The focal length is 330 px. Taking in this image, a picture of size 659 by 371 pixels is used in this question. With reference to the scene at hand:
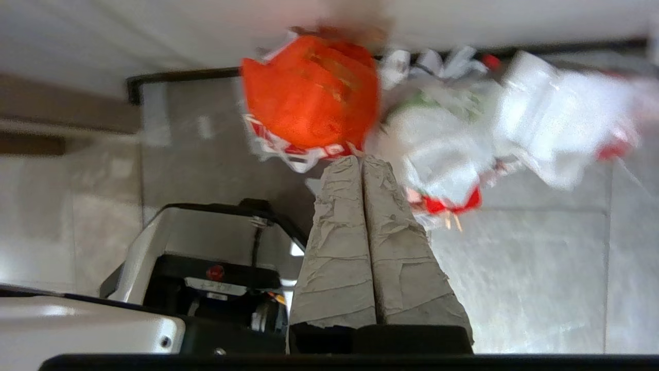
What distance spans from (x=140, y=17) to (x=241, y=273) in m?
0.50

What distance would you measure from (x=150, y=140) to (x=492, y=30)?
908mm

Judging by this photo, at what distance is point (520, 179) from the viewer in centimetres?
79.2

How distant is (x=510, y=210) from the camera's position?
2.615 feet

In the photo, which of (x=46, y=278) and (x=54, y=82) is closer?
(x=54, y=82)

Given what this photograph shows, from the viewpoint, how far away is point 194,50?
2.394 feet

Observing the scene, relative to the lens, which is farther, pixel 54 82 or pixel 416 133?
pixel 54 82

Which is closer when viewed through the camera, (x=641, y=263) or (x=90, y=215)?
(x=641, y=263)

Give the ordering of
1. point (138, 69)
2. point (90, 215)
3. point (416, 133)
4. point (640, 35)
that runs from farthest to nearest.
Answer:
point (90, 215) → point (138, 69) → point (640, 35) → point (416, 133)

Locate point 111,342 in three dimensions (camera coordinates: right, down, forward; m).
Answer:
(-0.240, 0.171, 0.361)

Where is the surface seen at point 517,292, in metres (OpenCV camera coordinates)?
(0.452, 0.257, 0.801)

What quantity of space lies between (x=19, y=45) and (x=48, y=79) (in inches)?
2.78

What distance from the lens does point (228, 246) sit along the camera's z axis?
0.67m

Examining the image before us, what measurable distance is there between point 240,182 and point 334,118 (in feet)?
1.40

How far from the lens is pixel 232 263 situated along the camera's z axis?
2.227ft

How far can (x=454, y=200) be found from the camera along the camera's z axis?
1.874ft

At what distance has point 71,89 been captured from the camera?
2.445 feet

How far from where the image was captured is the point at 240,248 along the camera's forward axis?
664 mm

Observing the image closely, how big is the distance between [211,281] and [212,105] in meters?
0.48

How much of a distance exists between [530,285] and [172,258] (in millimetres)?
826

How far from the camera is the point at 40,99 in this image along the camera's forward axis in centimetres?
67.4

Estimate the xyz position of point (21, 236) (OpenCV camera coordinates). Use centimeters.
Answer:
(-98.7, 16.1, 105.7)

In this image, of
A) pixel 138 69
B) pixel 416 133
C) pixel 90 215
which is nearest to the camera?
pixel 416 133
